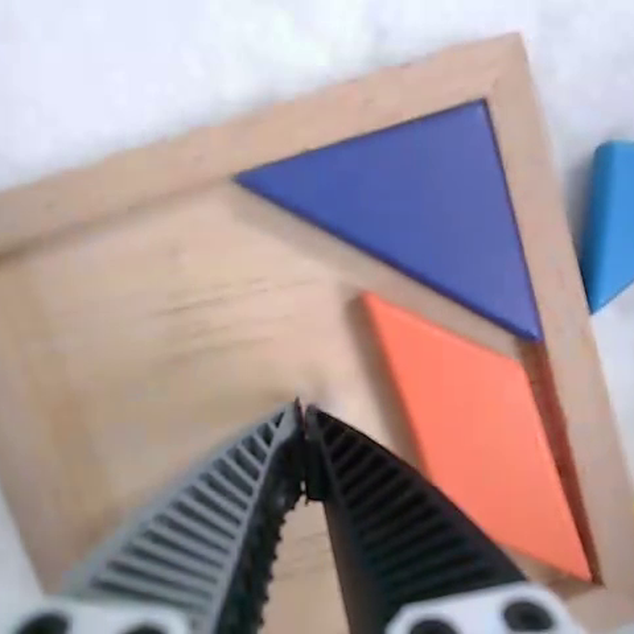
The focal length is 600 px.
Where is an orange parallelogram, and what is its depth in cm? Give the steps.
Pixel: (477, 444)
Endpoints: (421, 457), (540, 413)
Apparent size = √((540 − 421)² + (457 − 413)²) = 127 px
Actual size ≈ 2.5 cm
Depth = focal length × actual size ÷ apparent size = 600 × 2.5 ÷ 127 = 11.8 cm
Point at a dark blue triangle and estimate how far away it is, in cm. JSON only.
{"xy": [423, 206], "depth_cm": 11.3}
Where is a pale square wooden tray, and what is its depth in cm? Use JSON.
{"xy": [245, 151], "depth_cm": 11.1}
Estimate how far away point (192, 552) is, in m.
0.087
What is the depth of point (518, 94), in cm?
11.2
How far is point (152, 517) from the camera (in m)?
0.093
